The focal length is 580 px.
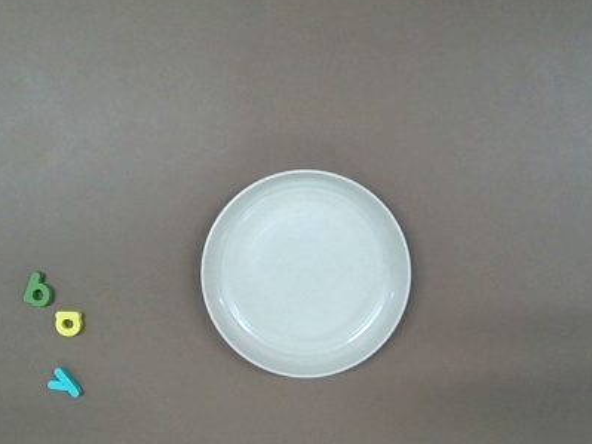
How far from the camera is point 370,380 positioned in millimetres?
570

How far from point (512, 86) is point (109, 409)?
51.3cm

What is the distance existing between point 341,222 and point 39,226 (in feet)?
0.982

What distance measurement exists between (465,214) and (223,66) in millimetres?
273

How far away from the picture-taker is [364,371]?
570 millimetres

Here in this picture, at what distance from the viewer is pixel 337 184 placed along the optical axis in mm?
548

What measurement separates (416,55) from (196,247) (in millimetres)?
280

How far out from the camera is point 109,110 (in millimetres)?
565

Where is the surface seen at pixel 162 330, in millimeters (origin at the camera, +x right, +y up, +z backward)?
(-135, -110, -574)

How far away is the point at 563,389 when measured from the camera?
565 millimetres

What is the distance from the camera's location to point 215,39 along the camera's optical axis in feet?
1.835

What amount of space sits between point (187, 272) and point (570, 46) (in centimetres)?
42.7

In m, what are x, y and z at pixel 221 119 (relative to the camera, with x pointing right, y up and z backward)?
(-0.071, 0.098, -0.563)

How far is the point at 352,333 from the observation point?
0.561 meters

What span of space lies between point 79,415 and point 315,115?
0.387 m

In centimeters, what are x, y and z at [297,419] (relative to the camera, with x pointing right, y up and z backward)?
(0.1, -20.2, -57.4)

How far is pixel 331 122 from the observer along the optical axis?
56.0cm

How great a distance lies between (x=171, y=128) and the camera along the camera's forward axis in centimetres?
56.4
